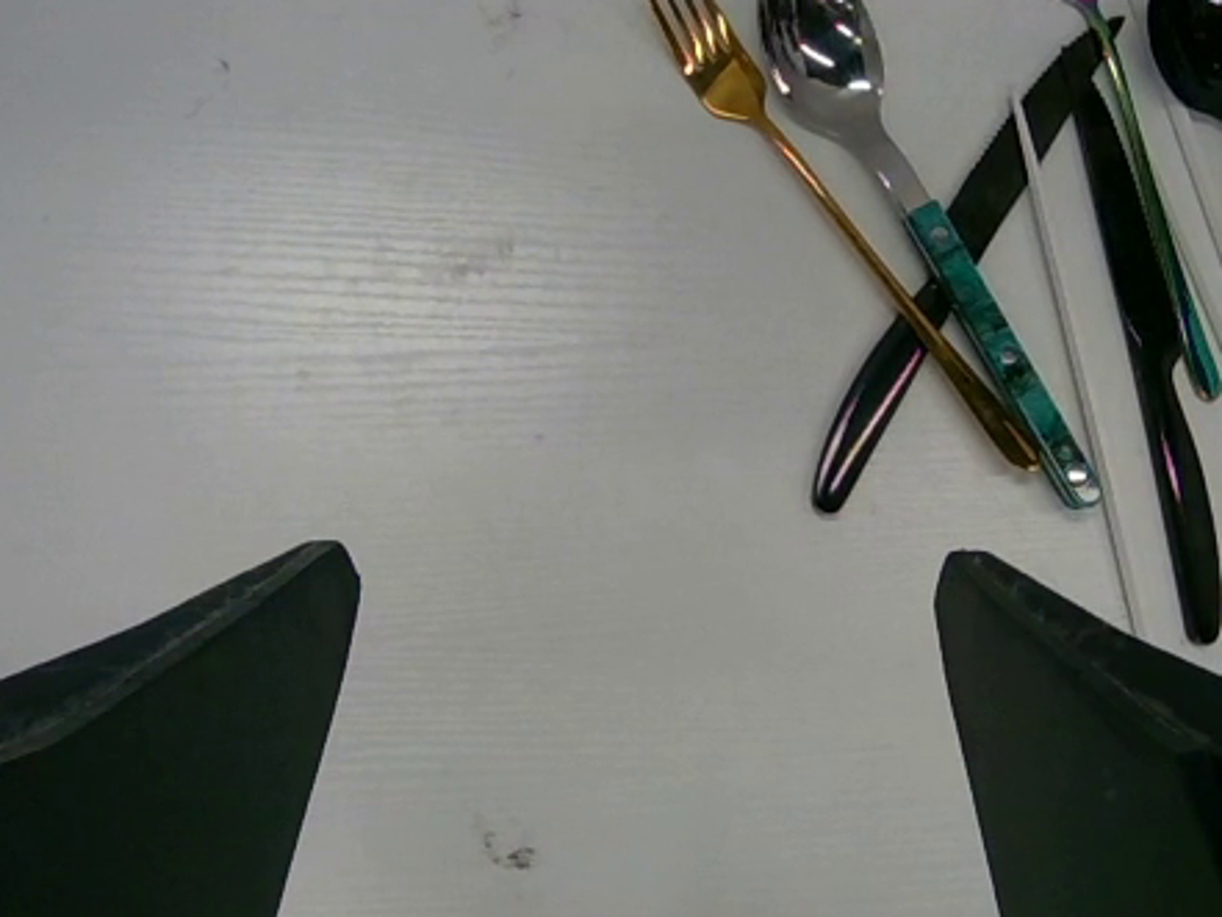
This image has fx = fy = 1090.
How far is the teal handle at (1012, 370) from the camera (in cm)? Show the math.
True span ≈ 11.3 cm
Edge pixels: (920, 209), (1089, 505)
Apparent span = √((1089 − 920)² + (505 − 209)²) = 341 px
Depth = focal length × true span / apparent span = 1090 × 11.3 / 341 = 36.1 cm
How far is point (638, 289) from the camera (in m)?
0.355
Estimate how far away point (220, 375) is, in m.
0.332
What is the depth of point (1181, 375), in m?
0.381
